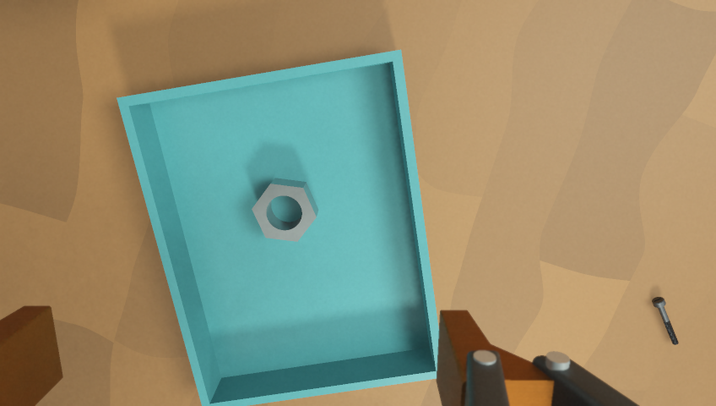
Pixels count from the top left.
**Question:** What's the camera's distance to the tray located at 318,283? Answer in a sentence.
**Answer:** The distance from the camera to the tray located at 318,283 is 24.8 centimetres.

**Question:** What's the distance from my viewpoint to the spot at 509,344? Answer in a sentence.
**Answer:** In this image, the depth of the spot at 509,344 is roughly 26.0 centimetres.

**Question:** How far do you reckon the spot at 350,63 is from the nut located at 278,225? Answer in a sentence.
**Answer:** The nut located at 278,225 lies at a distance from the spot at 350,63 of about 8.1 centimetres.

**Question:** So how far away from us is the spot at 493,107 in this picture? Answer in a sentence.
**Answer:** From the viewpoint of this photo, the spot at 493,107 is 23.0 centimetres away.

